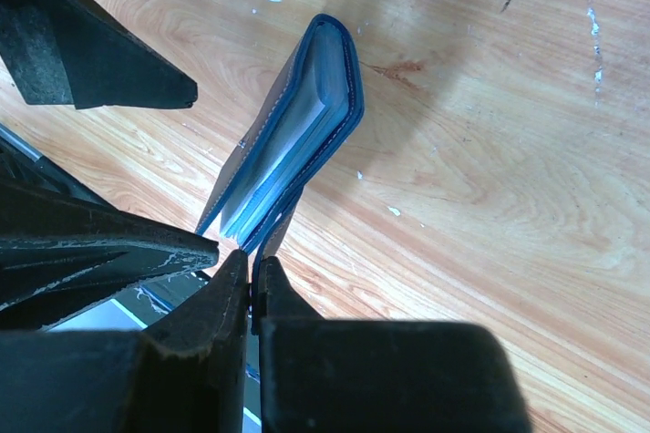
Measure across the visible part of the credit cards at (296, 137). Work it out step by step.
Physical span ≈ 9.2 cm
Edge pixels: (243, 242), (343, 49)
Span in the image = √((343 - 243)² + (242 - 49)²) = 217 px
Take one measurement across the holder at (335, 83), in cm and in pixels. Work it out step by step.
Physical span ≈ 10.2 cm
Edge pixels: (233, 239), (353, 42)
Span in the image = √((353 - 233)² + (239 - 42)²) = 231 px
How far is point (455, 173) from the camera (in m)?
0.183
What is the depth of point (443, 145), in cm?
18.0
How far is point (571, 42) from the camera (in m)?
0.141
